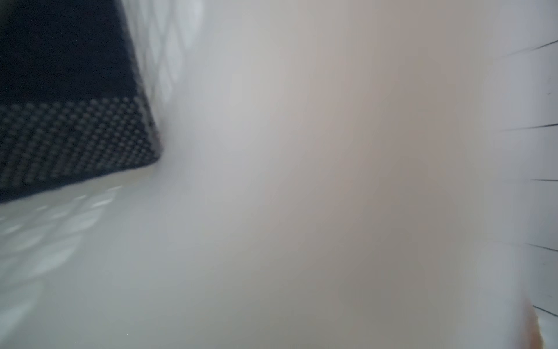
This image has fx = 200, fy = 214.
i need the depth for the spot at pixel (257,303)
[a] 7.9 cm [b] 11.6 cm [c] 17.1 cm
b
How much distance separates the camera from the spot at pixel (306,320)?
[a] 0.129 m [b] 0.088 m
a
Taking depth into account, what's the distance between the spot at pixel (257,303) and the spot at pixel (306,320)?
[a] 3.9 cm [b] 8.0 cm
a
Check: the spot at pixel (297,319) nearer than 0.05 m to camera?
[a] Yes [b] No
b
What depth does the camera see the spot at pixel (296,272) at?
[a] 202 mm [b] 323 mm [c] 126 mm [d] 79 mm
c
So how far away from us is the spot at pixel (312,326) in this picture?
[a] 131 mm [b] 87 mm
a
